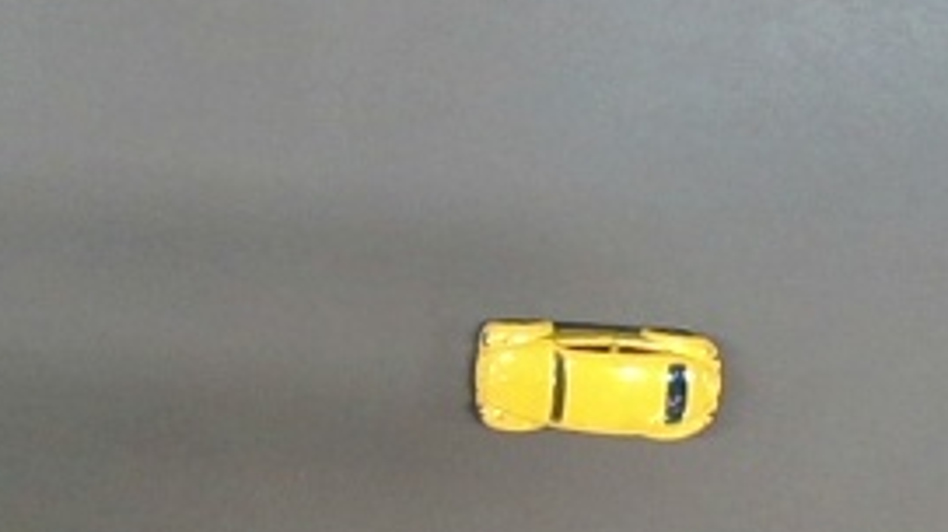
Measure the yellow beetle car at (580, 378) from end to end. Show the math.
Physical size ~ 10.4 cm
Edges: (479, 372), (720, 388)
Apparent size = sqrt((720 - 479)**2 + (388 - 372)**2) = 242 px
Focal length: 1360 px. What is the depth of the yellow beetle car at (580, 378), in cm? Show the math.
Distance = focal length * physical size / apparent size = 1360 * 10.4 / 242 = 58.4 cm
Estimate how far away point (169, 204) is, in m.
0.603
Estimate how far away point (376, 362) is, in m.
0.609
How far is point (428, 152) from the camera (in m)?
0.600
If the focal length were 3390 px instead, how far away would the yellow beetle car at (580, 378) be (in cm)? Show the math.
Distance = focal length * physical size / apparent size = 3390 * 10.4 / 242 = 145.7 cm
